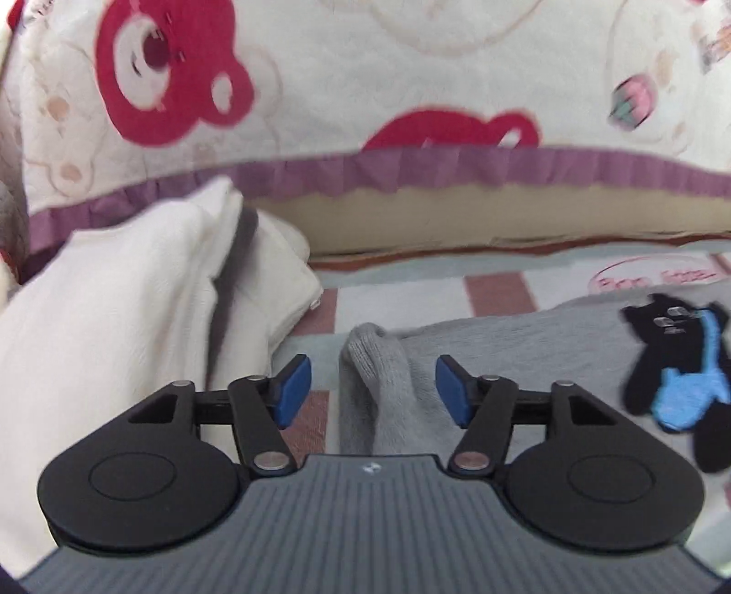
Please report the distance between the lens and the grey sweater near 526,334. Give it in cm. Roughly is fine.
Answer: 23 centimetres
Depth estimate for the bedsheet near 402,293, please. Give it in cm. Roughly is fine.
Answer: 31 centimetres
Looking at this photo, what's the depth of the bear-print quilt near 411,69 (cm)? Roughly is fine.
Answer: 27 centimetres
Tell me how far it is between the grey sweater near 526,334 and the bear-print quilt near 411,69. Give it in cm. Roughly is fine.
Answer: 25 centimetres
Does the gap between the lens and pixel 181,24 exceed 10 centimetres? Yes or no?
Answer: yes
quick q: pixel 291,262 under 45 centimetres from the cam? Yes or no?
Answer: yes
